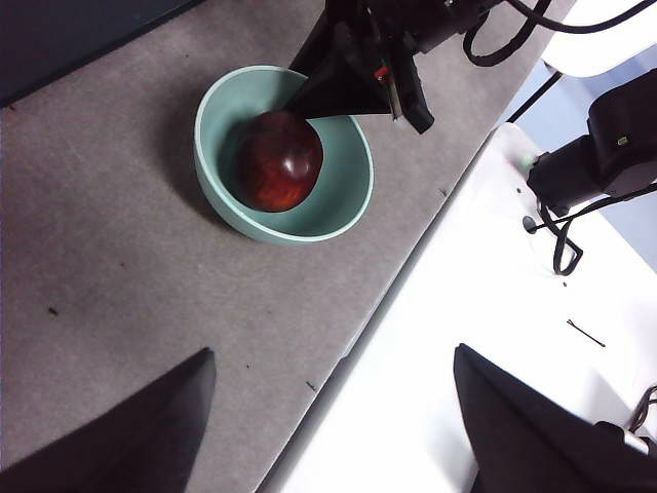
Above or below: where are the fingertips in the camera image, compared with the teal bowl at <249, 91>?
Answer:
below
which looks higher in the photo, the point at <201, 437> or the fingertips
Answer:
the fingertips
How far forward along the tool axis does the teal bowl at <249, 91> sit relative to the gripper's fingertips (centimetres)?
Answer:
22.9
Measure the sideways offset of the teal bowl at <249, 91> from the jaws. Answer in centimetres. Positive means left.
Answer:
6.0
